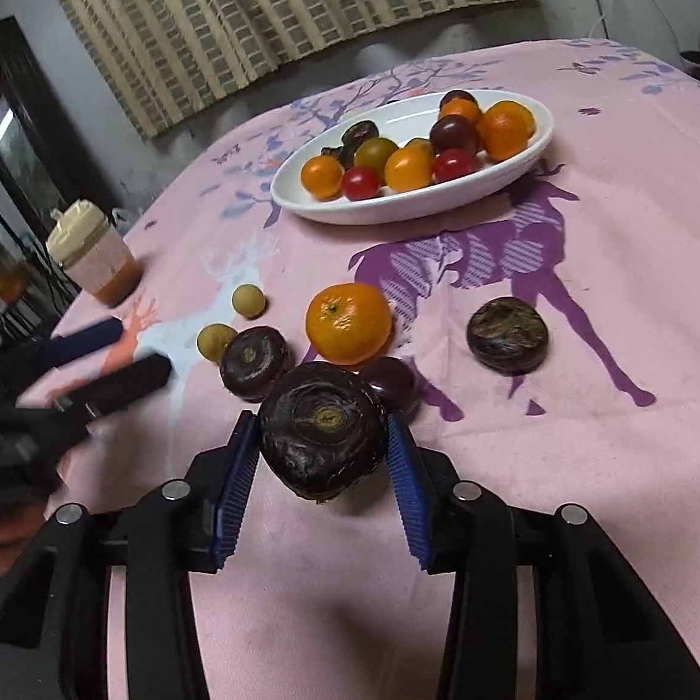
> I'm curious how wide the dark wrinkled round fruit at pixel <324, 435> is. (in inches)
1.6
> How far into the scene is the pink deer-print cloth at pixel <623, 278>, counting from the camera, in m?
0.141
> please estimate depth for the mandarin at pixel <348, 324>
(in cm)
17.0
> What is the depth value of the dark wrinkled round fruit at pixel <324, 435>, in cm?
10.7
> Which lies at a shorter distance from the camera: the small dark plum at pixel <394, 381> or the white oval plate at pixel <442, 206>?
small dark plum
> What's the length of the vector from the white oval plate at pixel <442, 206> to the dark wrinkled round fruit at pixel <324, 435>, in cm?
16.4
